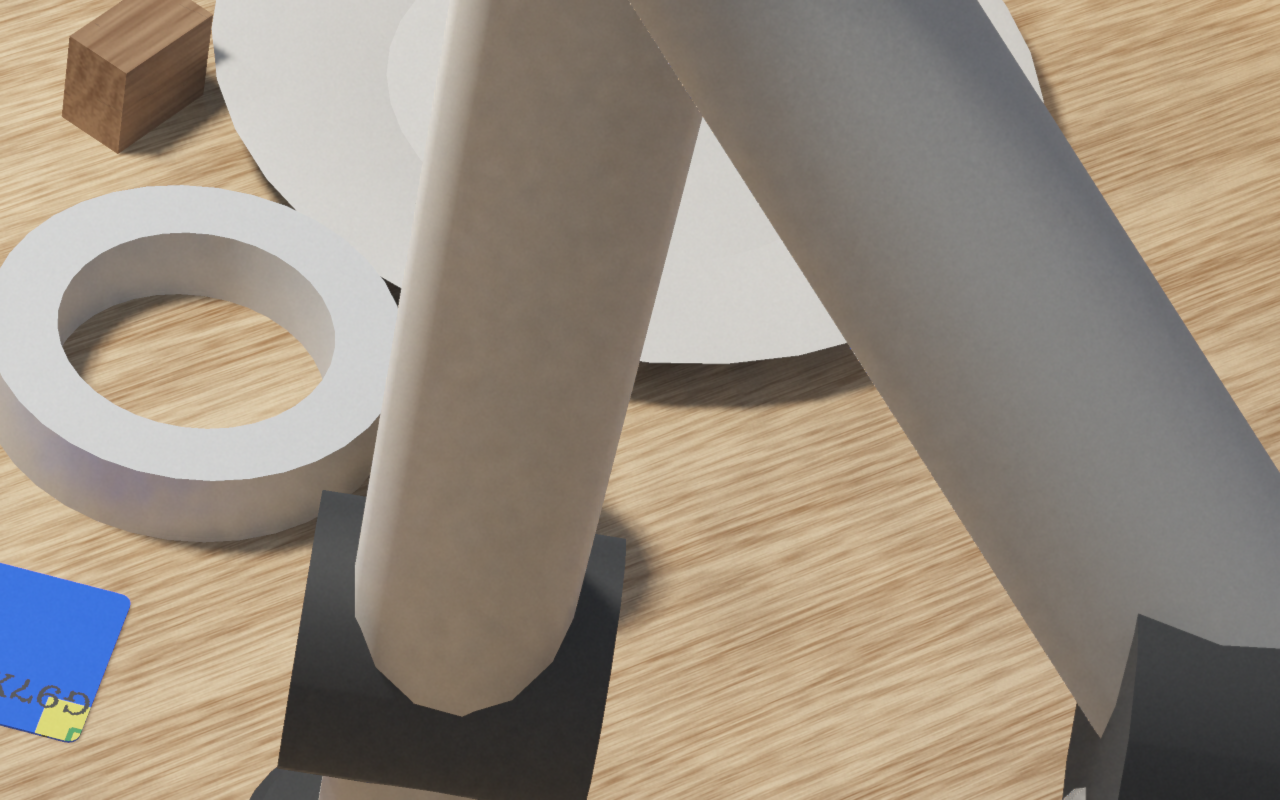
(1) the depth at the block located at x=135, y=68?
Solution: Around 1.46 m
(2) For this image, is pixel x=242, y=413 less than 1 m away from the camera? (Y/N)
Solution: N
(3) Say the depth of pixel x=613, y=375.
Solution: Around 1.06 m
